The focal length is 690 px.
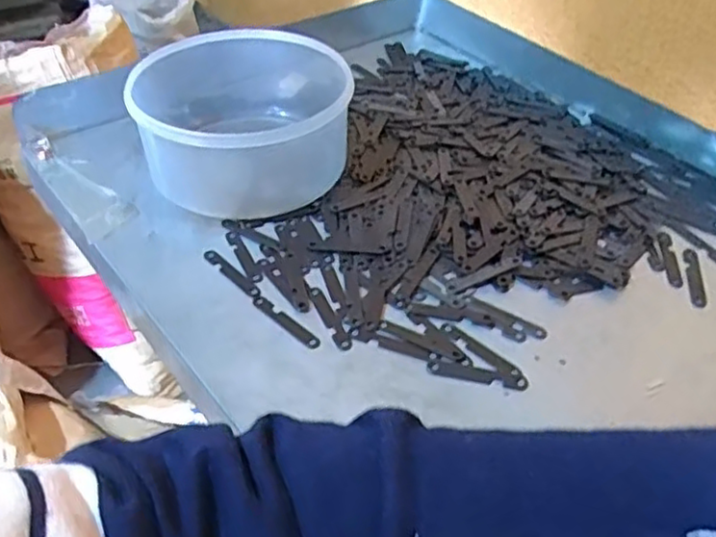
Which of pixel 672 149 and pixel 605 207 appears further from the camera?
pixel 672 149

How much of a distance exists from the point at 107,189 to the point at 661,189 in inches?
15.52

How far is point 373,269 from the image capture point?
0.419 m

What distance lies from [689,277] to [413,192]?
18.4 centimetres

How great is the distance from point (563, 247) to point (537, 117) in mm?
164

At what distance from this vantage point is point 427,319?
39.2 cm

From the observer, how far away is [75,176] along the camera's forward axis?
504mm

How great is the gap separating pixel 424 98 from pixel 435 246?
19.2cm

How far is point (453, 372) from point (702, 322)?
15.5 cm

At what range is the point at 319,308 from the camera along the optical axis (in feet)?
1.311

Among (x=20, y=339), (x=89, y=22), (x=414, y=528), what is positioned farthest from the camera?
(x=20, y=339)

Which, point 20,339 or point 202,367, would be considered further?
point 20,339

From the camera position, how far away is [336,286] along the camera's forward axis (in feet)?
1.352

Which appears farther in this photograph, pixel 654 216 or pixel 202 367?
pixel 654 216

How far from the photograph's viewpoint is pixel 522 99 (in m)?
0.581

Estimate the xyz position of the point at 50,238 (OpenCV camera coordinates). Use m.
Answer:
(-0.577, -0.057, 1.292)

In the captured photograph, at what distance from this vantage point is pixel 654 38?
4.094 feet

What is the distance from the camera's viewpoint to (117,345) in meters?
1.380

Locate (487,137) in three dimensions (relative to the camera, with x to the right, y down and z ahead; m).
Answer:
(0.099, -0.101, 0.529)

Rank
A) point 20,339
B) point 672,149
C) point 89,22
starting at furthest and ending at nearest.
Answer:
point 20,339 → point 89,22 → point 672,149

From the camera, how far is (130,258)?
436mm

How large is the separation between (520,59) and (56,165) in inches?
15.64

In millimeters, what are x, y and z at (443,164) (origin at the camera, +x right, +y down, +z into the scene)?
(62, -76, 500)
